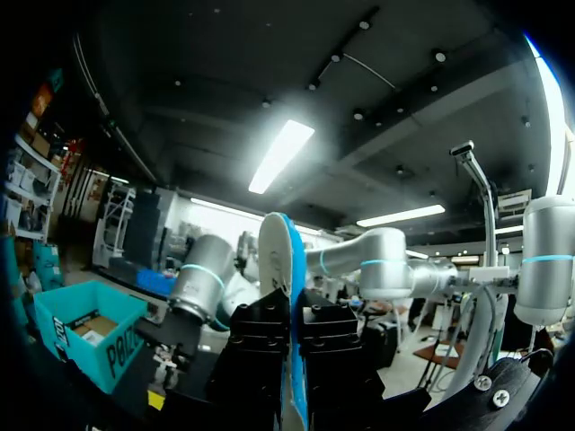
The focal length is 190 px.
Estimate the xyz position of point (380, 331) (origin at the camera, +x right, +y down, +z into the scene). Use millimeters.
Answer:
(903, 1149, 1581)

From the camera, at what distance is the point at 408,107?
1.418 metres

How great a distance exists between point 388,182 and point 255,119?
96.26 inches

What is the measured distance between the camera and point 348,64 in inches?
52.85

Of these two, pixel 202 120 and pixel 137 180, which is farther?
pixel 137 180

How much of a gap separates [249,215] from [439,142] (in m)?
4.512

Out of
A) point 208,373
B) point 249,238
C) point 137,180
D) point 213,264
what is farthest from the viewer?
point 137,180

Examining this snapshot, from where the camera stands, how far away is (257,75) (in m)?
1.668

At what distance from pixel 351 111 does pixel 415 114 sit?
817mm

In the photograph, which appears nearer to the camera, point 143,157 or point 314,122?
point 314,122

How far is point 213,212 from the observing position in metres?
4.724

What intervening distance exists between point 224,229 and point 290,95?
376.5 centimetres

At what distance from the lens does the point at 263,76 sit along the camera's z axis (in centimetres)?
167.8

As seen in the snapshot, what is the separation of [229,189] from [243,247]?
12.089 ft

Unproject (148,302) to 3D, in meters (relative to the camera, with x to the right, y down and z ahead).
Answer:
(-1.065, 0.596, 1.001)

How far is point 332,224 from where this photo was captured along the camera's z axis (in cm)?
518.8

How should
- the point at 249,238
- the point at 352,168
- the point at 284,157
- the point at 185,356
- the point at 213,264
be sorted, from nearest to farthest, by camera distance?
1. the point at 185,356
2. the point at 213,264
3. the point at 249,238
4. the point at 284,157
5. the point at 352,168

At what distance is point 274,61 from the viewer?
1461 millimetres

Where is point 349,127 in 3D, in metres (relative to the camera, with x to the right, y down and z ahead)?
(0.730, -1.236, 2.209)

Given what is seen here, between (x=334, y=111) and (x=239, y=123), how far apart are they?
140.0 cm

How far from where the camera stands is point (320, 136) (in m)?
2.500

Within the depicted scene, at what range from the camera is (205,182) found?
456.3cm

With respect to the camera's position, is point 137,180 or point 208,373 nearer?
point 208,373
